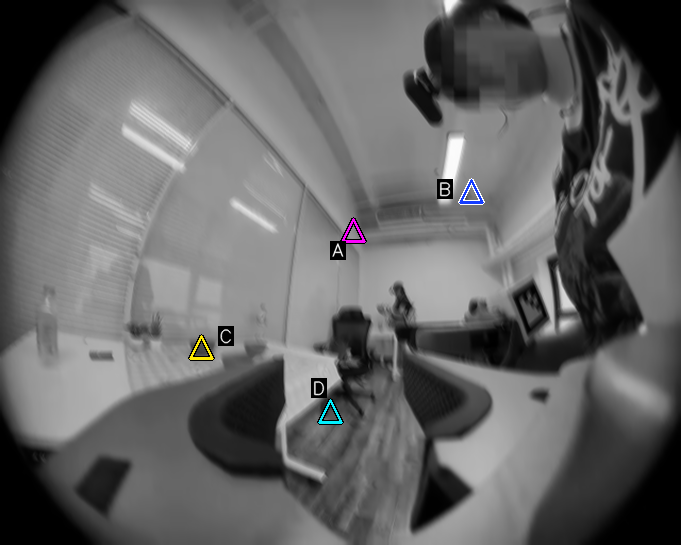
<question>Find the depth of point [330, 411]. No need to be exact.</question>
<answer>1.3 m.</answer>
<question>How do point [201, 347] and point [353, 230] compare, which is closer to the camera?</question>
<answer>Point [201, 347].</answer>
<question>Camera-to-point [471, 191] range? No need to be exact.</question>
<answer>2.4 m.</answer>
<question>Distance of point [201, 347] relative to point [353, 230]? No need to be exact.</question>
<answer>3.1 m.</answer>
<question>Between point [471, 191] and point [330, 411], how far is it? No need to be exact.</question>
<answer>4.2 m.</answer>
